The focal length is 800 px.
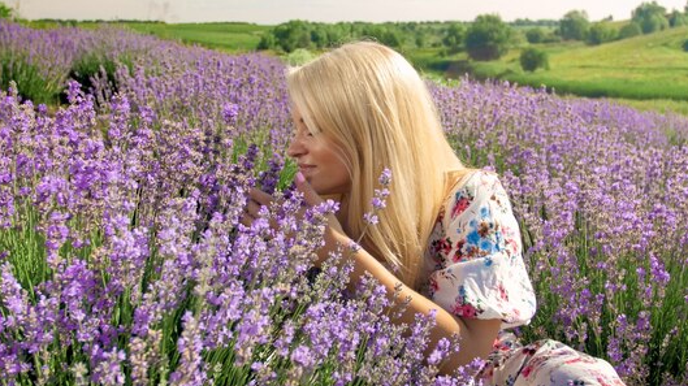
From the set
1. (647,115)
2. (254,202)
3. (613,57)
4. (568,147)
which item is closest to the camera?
(254,202)

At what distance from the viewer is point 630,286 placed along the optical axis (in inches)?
114

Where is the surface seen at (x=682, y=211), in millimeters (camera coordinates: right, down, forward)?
(1347, 73, 3146)

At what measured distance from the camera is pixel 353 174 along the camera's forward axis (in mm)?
2254

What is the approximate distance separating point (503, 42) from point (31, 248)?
22.0 metres

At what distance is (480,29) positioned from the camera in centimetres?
2267

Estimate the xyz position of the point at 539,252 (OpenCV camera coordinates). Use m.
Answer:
(0.74, 0.23, 3.01)

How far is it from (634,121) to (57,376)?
263 inches

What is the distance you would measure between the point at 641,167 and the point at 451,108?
4.75 feet

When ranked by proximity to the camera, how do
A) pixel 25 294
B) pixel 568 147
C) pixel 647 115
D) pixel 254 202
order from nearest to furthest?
1. pixel 25 294
2. pixel 254 202
3. pixel 568 147
4. pixel 647 115

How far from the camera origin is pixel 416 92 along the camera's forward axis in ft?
7.66

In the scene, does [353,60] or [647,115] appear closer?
[353,60]

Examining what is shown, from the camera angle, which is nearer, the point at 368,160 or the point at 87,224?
the point at 87,224

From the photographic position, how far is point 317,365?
147 centimetres

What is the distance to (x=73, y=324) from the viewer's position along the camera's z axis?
1.36 m

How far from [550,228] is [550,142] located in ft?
6.19

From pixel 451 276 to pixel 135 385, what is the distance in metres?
1.15

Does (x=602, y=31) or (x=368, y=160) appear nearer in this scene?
(x=368, y=160)

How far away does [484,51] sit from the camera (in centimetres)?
2246

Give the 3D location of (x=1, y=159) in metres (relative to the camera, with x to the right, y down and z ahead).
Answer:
(-0.83, -0.08, 1.97)

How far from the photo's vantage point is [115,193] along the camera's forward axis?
5.11 feet

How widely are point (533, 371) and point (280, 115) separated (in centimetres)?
287

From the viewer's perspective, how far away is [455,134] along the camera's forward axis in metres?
4.67
